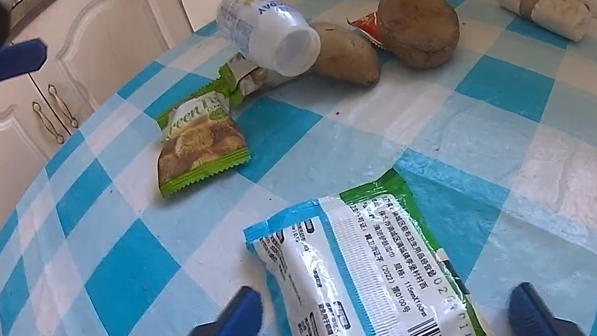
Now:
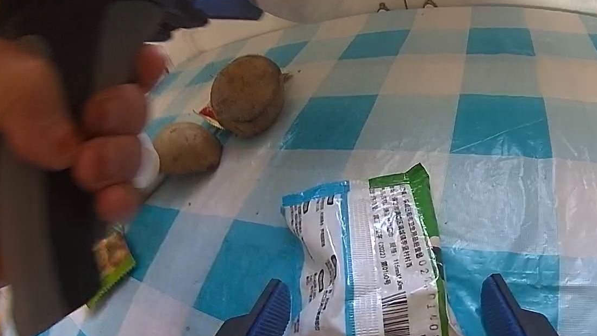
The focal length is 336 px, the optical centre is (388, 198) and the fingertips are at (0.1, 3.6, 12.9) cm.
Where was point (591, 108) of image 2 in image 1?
out of view
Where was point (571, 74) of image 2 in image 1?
out of view
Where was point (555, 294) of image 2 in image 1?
out of view
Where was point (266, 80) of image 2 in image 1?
[443, 19]
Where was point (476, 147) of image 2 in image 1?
out of view
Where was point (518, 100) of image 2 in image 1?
out of view
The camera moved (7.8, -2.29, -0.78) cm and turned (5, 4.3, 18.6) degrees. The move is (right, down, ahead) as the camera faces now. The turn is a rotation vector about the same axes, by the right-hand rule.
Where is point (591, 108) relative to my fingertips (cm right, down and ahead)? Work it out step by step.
Same point in image 1: out of view, so can't triangulate
Depth ≈ 17.7 cm
Right of the camera ≈ 12.7 cm
Down from the camera ≈ -5.7 cm
Offset = (right, down, depth) − fingertips = (12.7, -5.7, 17.7) − (0.1, 3.6, 12.9) = (12.6, -9.3, 4.8) cm
If I closed now, would that point be between the fingertips? no
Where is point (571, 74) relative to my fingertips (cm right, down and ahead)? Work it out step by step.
Same point in image 1: out of view, so can't triangulate
Depth ≈ 20.2 cm
Right of the camera ≈ 13.1 cm
Down from the camera ≈ -8.9 cm
Offset = (right, down, depth) − fingertips = (13.1, -8.9, 20.2) − (0.1, 3.6, 12.9) = (13.0, -12.5, 7.3) cm
If I closed now, would that point be between the fingertips? no
